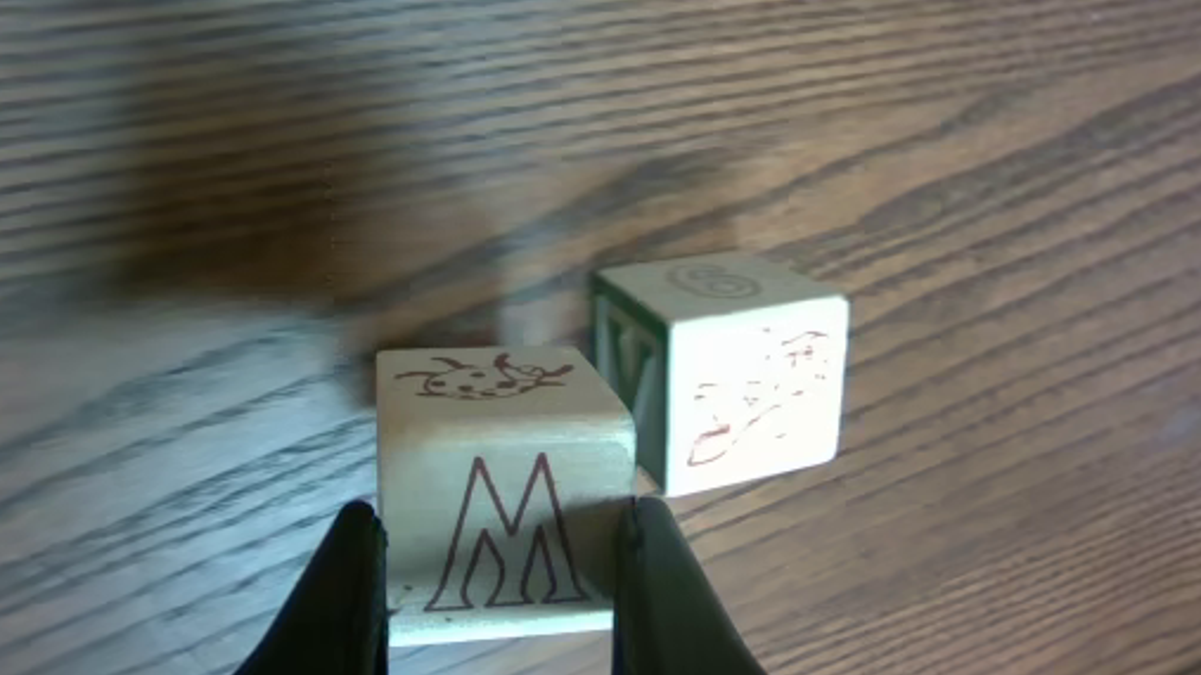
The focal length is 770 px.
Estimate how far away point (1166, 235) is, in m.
0.176
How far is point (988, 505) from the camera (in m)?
0.186
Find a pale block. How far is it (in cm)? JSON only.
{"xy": [510, 465], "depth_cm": 9.0}
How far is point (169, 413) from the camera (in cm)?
12.4
